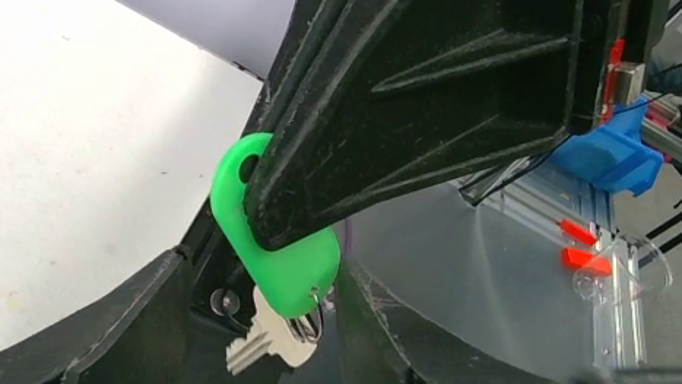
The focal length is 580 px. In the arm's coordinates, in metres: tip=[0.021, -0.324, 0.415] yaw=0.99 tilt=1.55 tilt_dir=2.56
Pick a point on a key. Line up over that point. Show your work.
Key: at (270, 336)
Going straight down, the gripper lands at: (259, 263)
Error right in the picture ~ 0.003 m
Error up in the picture ~ -0.021 m
Picture right, in the arm's axes = (cos(yaw), sin(yaw)) = (cos(0.99), sin(0.99)) = (0.549, 0.836)
Picture up, in the arm's axes = (-sin(yaw), cos(yaw)) = (-0.836, 0.549)
Move = error right * picture right + error up * picture up = 0.003 * (0.549, 0.836) + (-0.021) * (-0.836, 0.549) = (0.019, -0.009) m
New position = tip + move = (0.021, -0.324) + (0.019, -0.009) = (0.040, -0.333) m
Length of the move = sqrt(0.019**2 + (-0.009)**2) = 0.021 m
Lined up to begin with (within 0.02 m)? 0.021 >= 0.02, so no
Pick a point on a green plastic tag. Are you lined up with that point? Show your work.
Green plastic tag: at (292, 275)
Going straight down, the gripper lands at: (259, 263)
Error right in the picture ~ 0.001 m
Error up in the picture ~ -0.014 m
Picture right, in the arm's axes = (cos(yaw), sin(yaw)) = (cos(0.99), sin(0.99)) = (0.549, 0.836)
Picture up, in the arm's axes = (-sin(yaw), cos(yaw)) = (-0.836, 0.549)
Move = error right * picture right + error up * picture up = 0.001 * (0.549, 0.836) + (-0.014) * (-0.836, 0.549) = (0.012, -0.007) m
New position = tip + move = (0.021, -0.324) + (0.012, -0.007) = (0.033, -0.331) m
Length of the move = sqrt(0.012**2 + (-0.007)**2) = 0.014 m
Lined up (within 0.02 m)? 0.014 < 0.02, so yes
